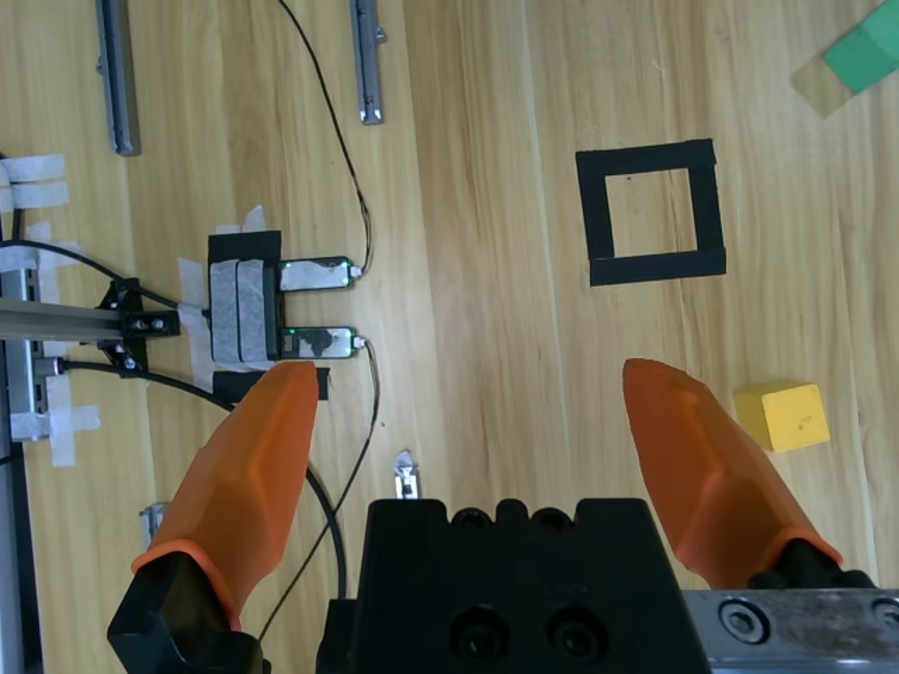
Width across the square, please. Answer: Approximately 102 mm.
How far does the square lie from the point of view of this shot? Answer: Its depth is about 411 mm.
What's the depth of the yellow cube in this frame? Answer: It's 370 mm away.
